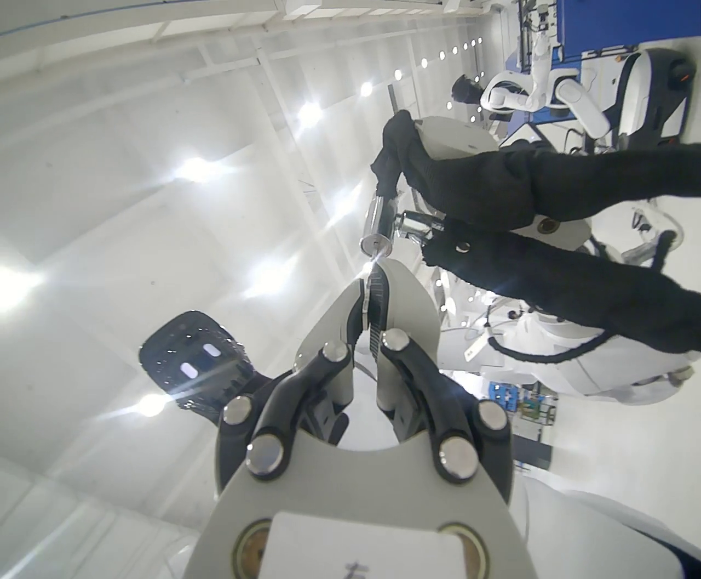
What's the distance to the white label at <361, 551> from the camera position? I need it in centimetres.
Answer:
That's 4.4 cm.
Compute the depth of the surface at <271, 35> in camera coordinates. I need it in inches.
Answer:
About 127.1 in.
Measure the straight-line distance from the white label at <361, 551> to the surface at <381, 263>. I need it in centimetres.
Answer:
Best guess: 9.4 cm.
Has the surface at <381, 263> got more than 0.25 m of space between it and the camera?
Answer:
No
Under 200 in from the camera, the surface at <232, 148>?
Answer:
Yes
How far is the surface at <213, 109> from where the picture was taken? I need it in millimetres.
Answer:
Roughly 2932 mm from the viewpoint.
